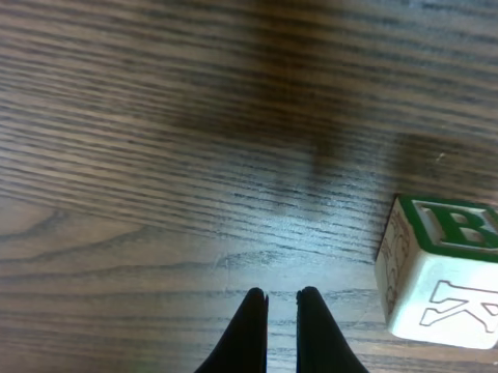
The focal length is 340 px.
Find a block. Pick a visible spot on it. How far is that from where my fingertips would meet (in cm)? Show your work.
Where the fingertips would meet: at (274, 306), depth: about 9.5 cm
Block: at (459, 268), depth: about 8.1 cm
Forward = object depth - fingertip depth = 8.1 - 9.5 = -1.4 cm
Right of the fingertips: about 4.5 cm
Down from the fingertips: about -1.4 cm
Straight-line distance = sqrt(forward^2 + right^2 + down^2) = sqrt((-1.4)^2 + 4.5^2 + (-1.4)^2) = 4.9 cm
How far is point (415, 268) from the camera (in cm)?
8.3
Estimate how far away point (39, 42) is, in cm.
9.6
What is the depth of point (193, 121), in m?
0.102
